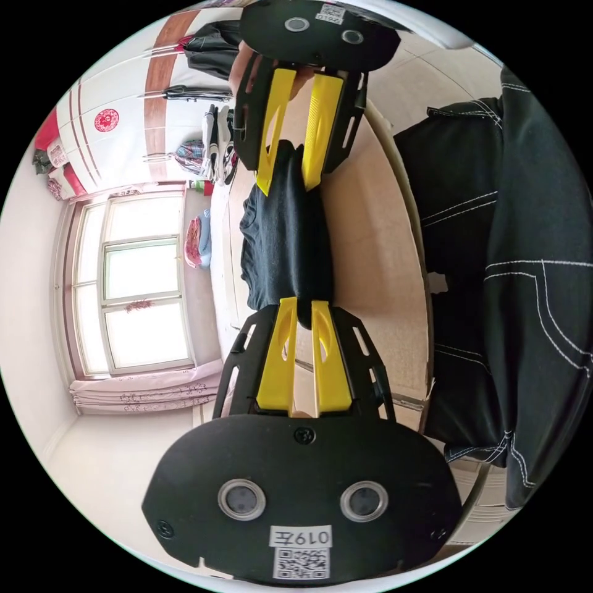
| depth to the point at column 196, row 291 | 105.6 in |
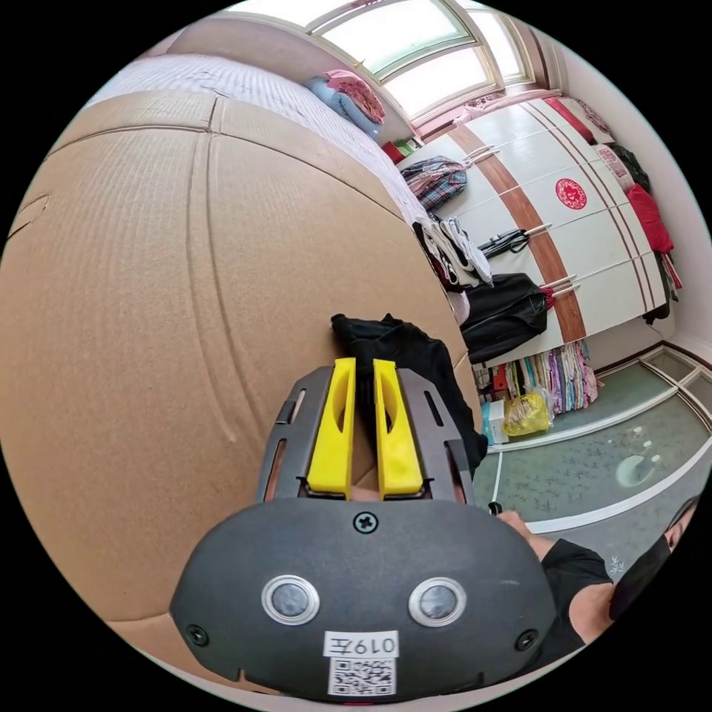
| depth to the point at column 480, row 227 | 72.6 in |
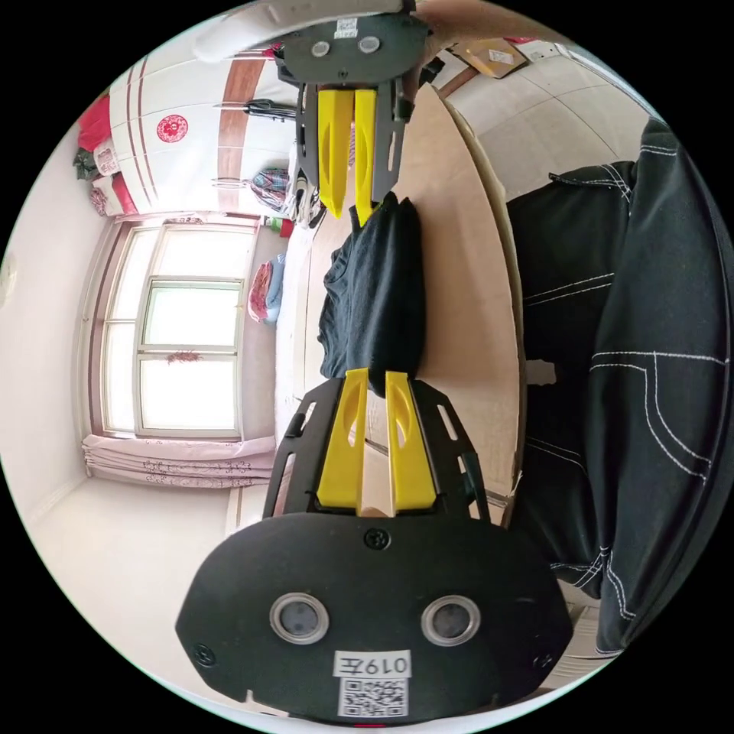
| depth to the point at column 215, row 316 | 106.1 in |
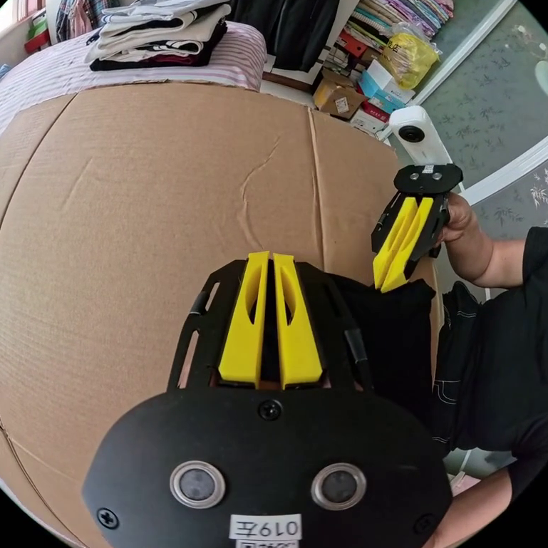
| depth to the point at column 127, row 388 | 7.3 in |
